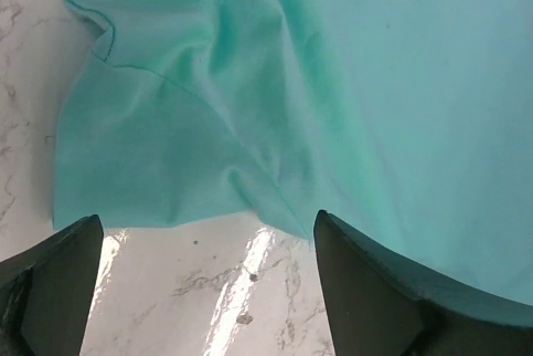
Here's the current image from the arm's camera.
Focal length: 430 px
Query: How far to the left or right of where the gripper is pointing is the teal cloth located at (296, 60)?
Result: 49 millimetres right
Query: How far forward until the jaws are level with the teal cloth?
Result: 118 millimetres
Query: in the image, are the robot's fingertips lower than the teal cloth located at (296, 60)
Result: yes
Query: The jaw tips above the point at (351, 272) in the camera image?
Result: yes
